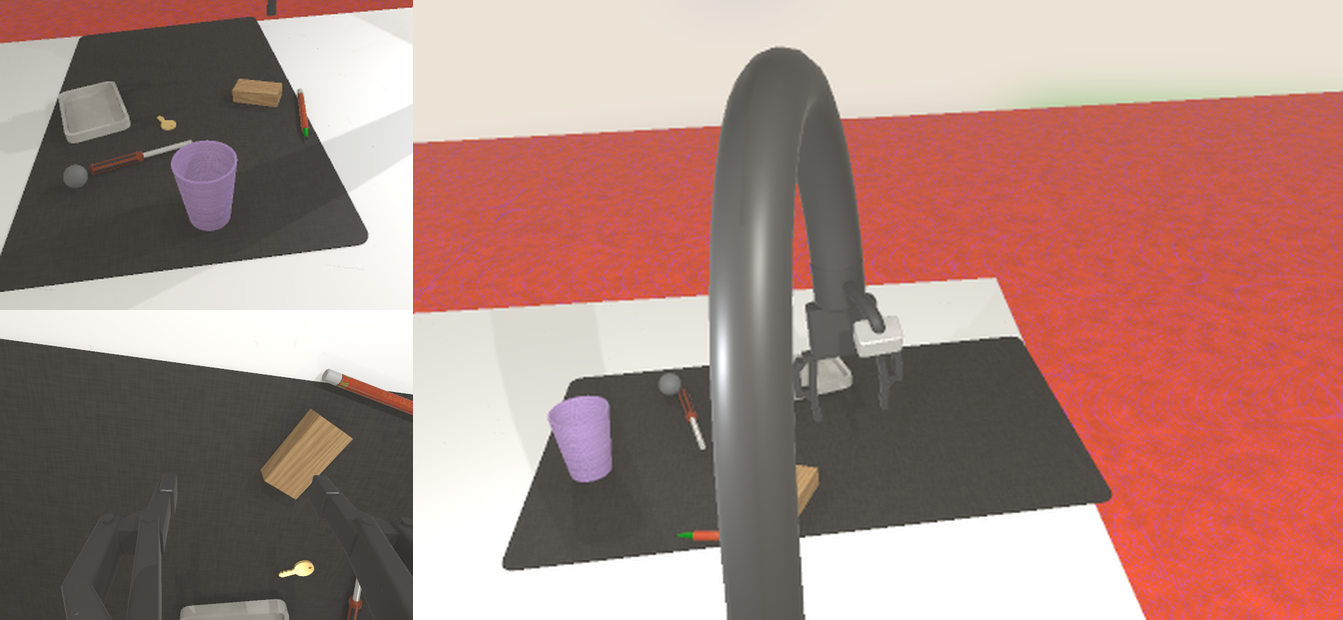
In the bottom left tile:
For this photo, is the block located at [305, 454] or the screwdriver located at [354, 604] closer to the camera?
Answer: Looks like the block.
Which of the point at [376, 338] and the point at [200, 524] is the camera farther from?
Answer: the point at [200, 524]
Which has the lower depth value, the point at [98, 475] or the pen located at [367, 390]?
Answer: The pen located at [367, 390], by the look of it.
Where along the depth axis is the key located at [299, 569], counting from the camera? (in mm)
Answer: I'd estimate 331mm.
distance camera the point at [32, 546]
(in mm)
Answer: Around 325mm.
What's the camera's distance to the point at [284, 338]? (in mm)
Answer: 222mm from the camera.
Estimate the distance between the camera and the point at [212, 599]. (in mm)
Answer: Depth: 363mm.
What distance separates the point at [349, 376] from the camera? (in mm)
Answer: Estimated at 234mm.
